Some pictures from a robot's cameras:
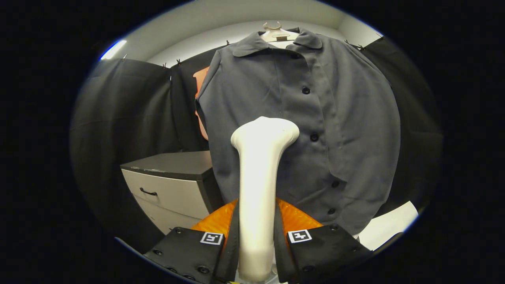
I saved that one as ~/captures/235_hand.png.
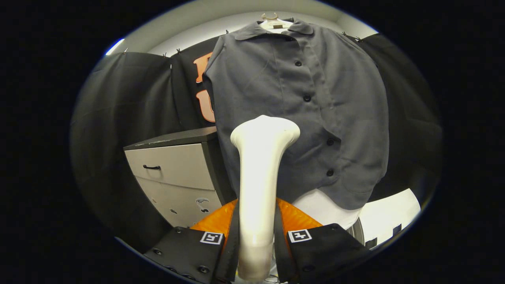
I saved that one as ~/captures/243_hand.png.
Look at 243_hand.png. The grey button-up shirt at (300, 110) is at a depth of 24.4 centimetres.
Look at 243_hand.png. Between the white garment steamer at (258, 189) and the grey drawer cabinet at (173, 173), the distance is 36.5 centimetres.
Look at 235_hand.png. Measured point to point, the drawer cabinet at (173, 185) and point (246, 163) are 26.7 centimetres apart.
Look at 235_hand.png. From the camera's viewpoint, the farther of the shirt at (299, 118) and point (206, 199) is point (206, 199).
